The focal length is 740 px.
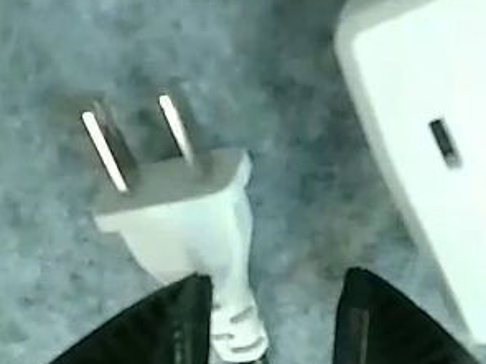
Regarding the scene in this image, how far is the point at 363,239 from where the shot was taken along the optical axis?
0.380 ft

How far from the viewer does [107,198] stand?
11.9cm

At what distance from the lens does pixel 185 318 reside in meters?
0.11

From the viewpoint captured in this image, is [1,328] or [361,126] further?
[1,328]

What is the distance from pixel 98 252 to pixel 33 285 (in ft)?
0.05

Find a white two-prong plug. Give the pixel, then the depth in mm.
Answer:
[178, 217], 115 mm

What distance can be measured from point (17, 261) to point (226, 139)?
47 mm

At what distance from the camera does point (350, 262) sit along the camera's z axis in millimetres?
119

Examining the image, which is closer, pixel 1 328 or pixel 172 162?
pixel 172 162

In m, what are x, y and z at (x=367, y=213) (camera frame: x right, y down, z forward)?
(0.019, 0.005, 0.113)

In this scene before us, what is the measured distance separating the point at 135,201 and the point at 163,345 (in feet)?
0.07

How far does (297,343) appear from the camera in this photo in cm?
13.0

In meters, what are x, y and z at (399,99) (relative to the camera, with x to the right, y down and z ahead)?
(0.019, -0.010, 0.090)

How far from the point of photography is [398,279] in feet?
0.39

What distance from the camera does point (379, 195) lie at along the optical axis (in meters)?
0.11

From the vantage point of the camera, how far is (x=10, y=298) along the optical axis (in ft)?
0.45
